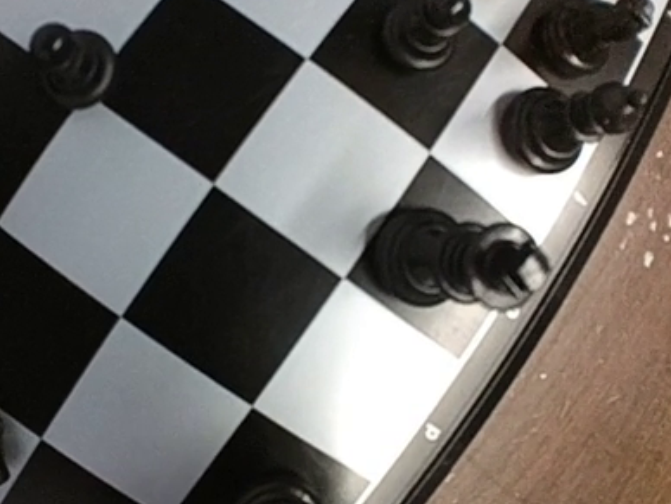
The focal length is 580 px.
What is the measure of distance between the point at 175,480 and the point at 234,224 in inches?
2.12

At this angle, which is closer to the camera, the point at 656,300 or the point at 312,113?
the point at 312,113

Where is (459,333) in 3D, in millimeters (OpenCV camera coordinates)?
(26, 17, 121)

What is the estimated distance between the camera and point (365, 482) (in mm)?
119

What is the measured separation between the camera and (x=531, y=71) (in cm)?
12.4

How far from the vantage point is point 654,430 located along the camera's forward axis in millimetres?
156

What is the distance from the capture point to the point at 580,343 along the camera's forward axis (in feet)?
0.48

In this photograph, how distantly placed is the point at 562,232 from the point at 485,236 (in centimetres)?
5.4

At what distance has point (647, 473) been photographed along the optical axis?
0.512 ft

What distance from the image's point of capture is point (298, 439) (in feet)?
0.38

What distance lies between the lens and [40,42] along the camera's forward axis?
0.266 feet

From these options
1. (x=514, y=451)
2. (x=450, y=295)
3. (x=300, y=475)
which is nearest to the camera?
(x=450, y=295)

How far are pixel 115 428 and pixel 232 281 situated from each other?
0.04 metres

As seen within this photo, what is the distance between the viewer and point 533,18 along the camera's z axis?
0.407ft

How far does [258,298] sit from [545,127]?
0.07 metres

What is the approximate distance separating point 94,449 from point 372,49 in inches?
3.94

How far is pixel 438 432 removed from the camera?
0.12 m

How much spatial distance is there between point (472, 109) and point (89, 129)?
0.08m

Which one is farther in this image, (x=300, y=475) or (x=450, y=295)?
(x=300, y=475)

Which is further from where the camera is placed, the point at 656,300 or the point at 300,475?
the point at 656,300

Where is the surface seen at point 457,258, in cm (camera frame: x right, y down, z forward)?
(1.9, 0.1, 8.8)

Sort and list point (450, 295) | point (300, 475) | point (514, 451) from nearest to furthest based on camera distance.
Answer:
1. point (450, 295)
2. point (300, 475)
3. point (514, 451)

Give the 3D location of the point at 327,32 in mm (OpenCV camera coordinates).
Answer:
(-1, -45, 114)
